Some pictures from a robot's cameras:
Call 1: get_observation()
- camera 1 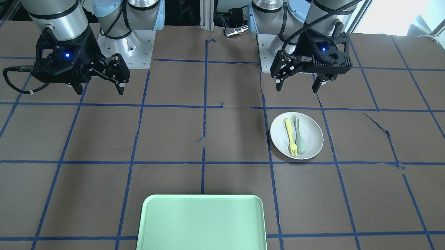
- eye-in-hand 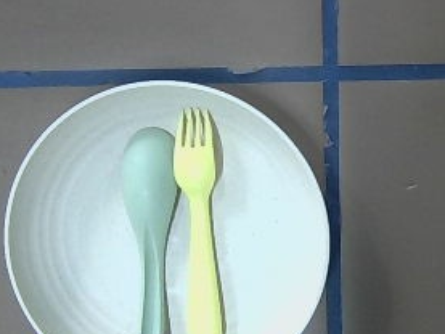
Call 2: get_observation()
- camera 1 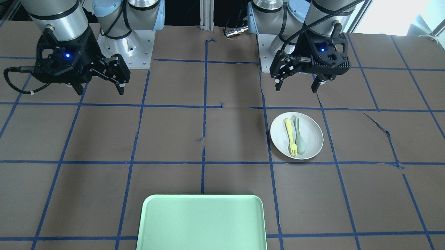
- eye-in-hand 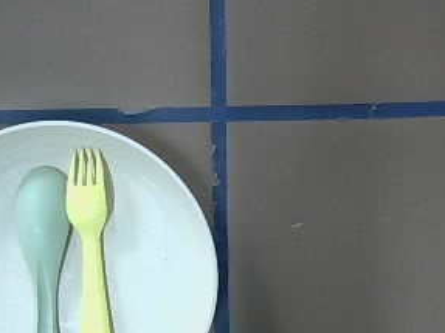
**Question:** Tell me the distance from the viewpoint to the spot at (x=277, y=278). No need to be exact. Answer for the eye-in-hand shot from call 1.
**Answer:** 485 millimeters

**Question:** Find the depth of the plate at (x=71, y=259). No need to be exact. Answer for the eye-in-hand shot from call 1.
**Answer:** 501 millimeters

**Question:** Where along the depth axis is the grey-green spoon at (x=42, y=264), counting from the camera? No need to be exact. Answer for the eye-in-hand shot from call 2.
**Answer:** 462 millimeters

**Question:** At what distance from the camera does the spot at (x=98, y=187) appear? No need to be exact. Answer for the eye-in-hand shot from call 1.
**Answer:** 496 millimeters

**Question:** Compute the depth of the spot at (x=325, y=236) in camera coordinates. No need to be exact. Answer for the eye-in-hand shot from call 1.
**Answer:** 461 millimeters

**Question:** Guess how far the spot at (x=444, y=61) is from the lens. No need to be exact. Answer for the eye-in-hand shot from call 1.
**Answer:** 454 millimeters

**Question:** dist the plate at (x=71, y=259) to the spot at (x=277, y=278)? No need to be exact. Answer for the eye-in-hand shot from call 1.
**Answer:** 132 millimeters

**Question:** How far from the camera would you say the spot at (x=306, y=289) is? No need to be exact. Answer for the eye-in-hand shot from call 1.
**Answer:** 471 millimeters

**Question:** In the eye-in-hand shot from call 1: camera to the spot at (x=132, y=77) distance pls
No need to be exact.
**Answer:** 486 millimeters

